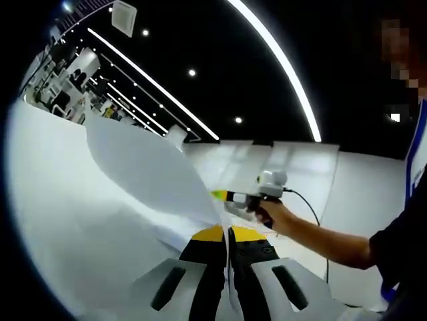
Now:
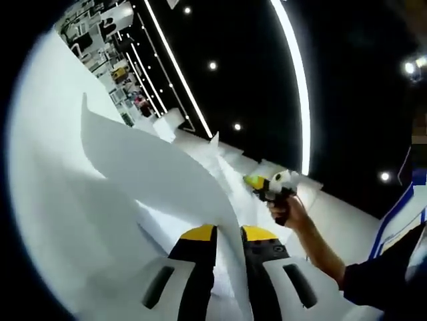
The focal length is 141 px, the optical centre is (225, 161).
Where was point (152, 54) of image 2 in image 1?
[132, 85]
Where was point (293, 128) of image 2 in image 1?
[290, 102]
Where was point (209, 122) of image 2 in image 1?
[211, 126]
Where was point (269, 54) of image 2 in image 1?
[239, 41]
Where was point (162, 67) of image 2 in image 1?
[146, 93]
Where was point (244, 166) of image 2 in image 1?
[257, 154]
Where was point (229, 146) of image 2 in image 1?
[238, 141]
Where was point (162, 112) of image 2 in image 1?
[163, 134]
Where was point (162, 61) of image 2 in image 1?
[143, 87]
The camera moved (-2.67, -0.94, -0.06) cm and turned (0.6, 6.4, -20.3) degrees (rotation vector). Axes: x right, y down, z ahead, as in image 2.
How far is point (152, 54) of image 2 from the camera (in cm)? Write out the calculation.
In image 1: (132, 85)
Lens distortion: too large to triangulate
Depth ~ 391.0 cm
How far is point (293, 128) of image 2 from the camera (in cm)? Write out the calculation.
In image 1: (290, 102)
Lens distortion: too large to triangulate
Depth ~ 271.2 cm
